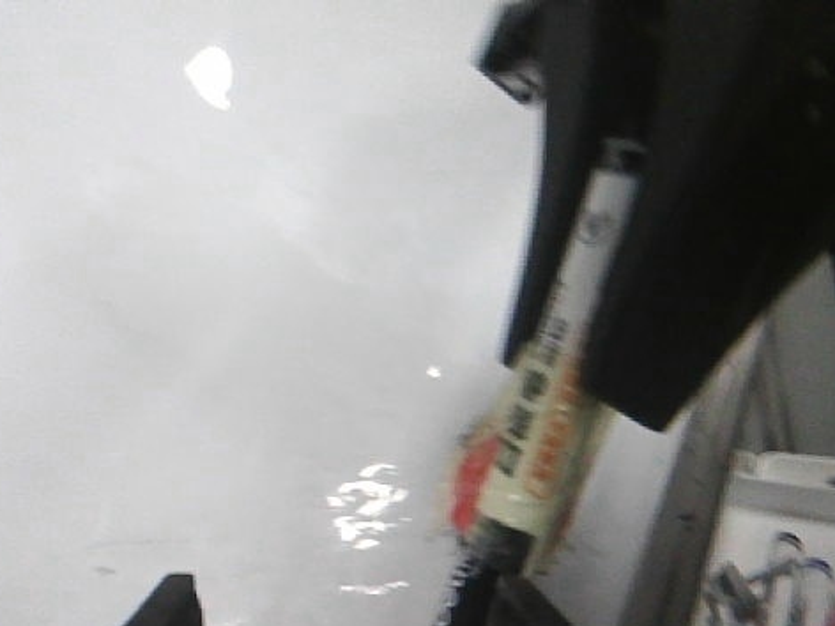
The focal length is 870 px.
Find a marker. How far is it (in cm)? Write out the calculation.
Position in the image: (547, 419)
Opposite edges: (492, 455), (576, 488)
Size in pixels = sqrt((576 - 492)^2 + (488 - 455)^2) = 90 px
True size ≈ 1.6 cm
Depth = focal length * true size / size in pixels = 870 * 1.6 / 90 = 15.5 cm
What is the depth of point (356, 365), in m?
0.28
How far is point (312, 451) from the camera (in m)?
0.26
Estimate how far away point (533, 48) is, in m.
0.20
